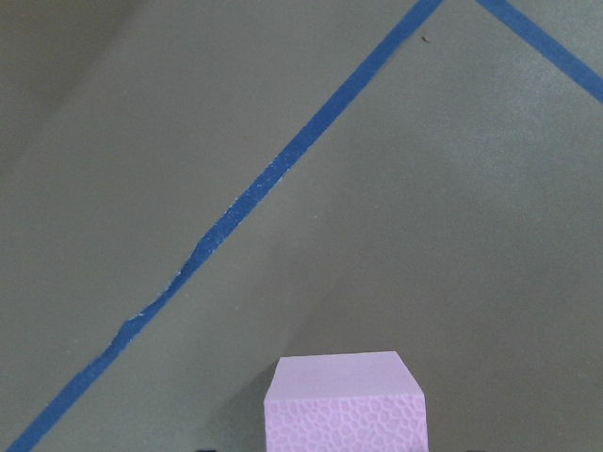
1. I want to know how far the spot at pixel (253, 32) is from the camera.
Approximately 0.226 metres.
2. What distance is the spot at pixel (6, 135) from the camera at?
It's roughly 0.232 metres from the lens.
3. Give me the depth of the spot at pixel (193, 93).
About 0.227 metres from the camera.
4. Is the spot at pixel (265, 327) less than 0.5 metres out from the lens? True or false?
true
